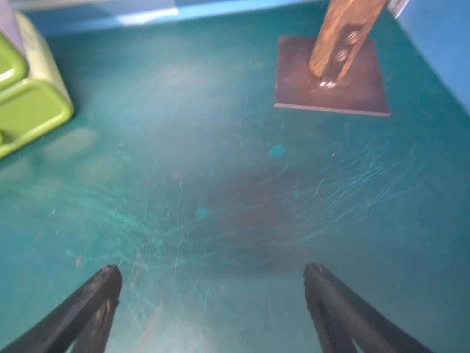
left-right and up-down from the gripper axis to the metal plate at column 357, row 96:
right by 8 inches, then up by 2 inches
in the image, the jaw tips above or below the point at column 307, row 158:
below
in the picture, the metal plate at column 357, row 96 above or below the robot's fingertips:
above
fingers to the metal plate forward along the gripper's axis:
9 inches
